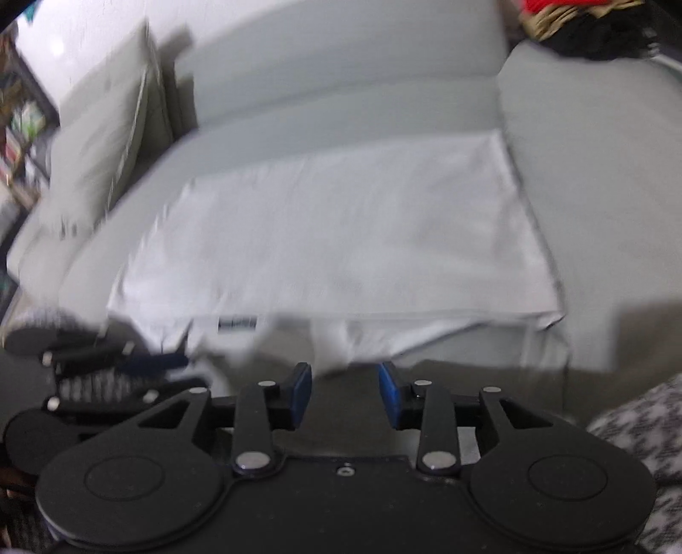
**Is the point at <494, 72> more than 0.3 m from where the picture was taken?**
yes

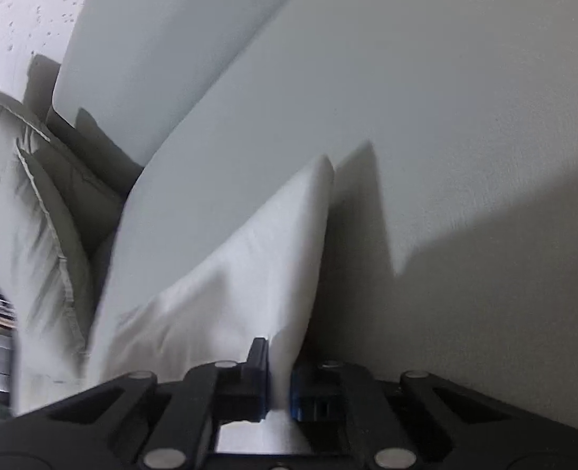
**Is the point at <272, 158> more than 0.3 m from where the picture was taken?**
no

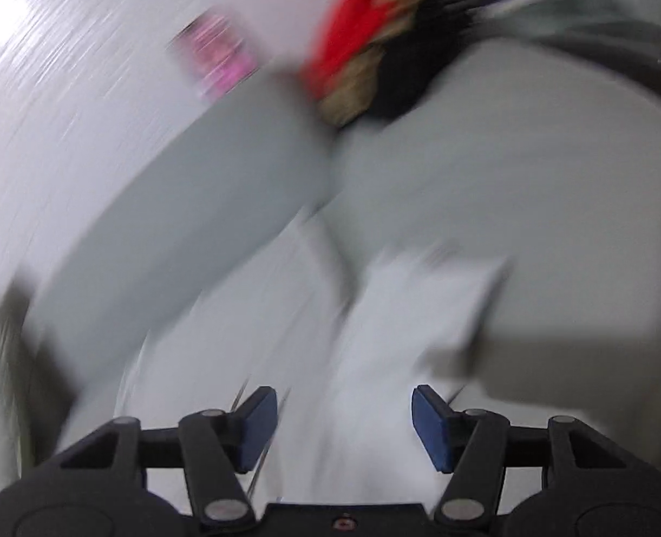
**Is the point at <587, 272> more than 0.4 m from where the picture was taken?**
no

